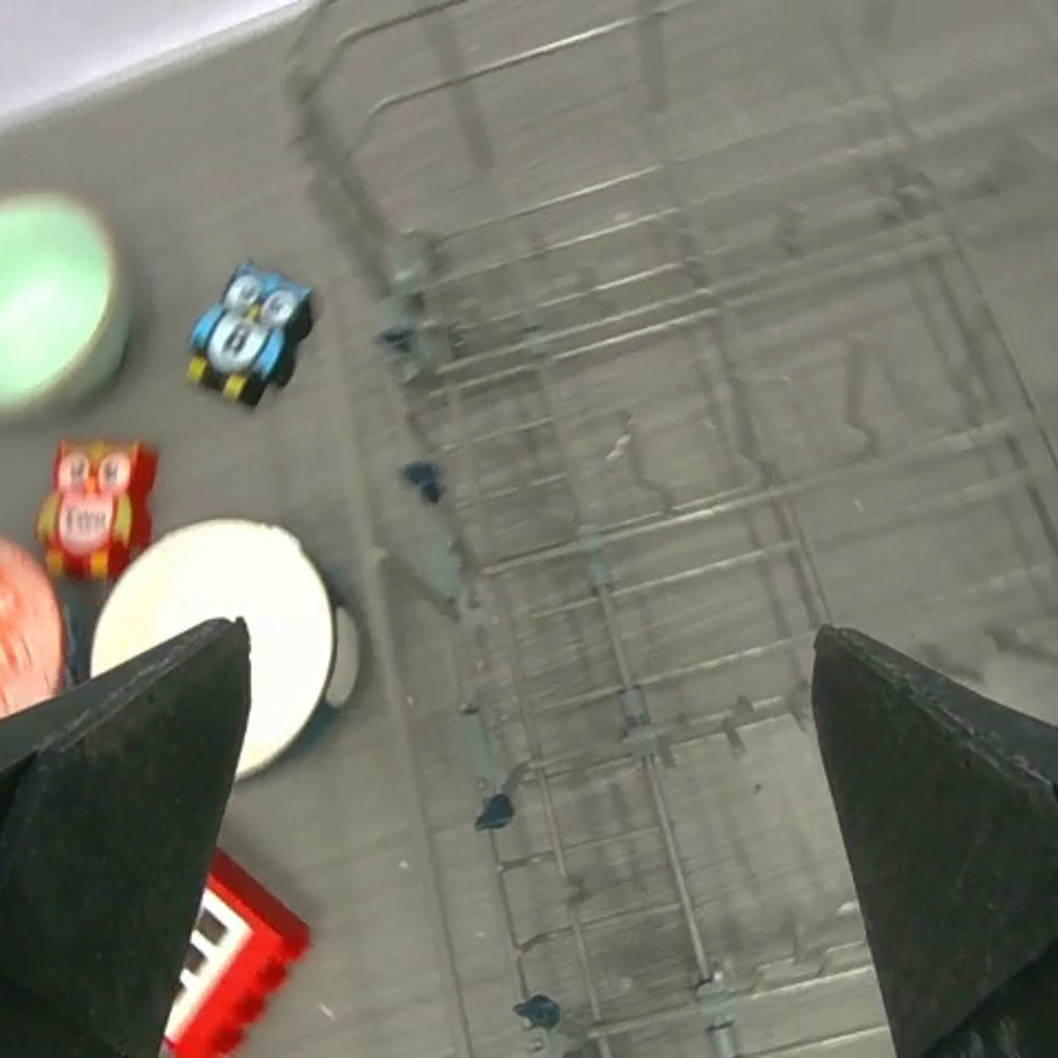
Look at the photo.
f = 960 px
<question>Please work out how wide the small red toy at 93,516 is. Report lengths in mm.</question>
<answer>54</answer>
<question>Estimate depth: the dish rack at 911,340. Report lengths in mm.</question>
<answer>456</answer>
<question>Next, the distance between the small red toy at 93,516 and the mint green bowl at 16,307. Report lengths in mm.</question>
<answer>125</answer>
